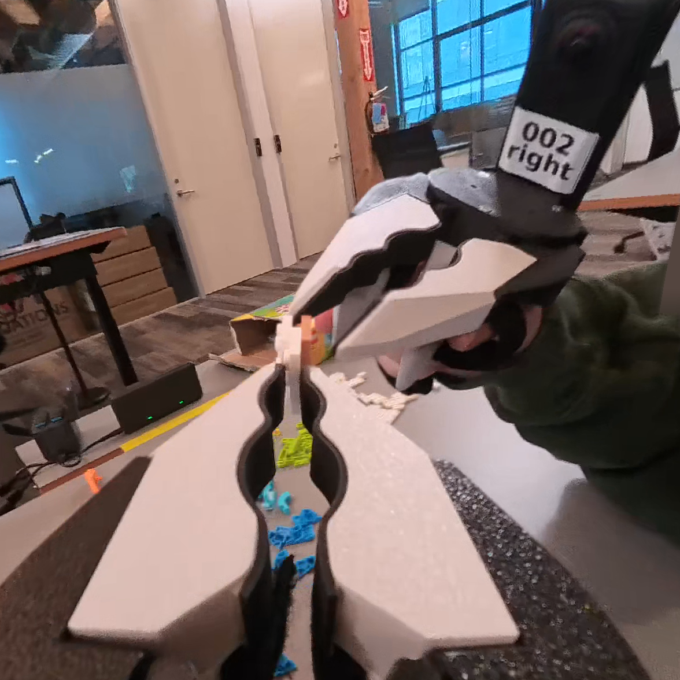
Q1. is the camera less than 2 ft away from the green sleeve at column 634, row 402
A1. Yes

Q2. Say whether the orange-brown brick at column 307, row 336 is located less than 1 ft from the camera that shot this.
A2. Yes

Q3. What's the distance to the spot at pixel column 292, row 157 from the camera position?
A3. 16.6 ft

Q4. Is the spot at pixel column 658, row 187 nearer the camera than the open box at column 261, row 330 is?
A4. No

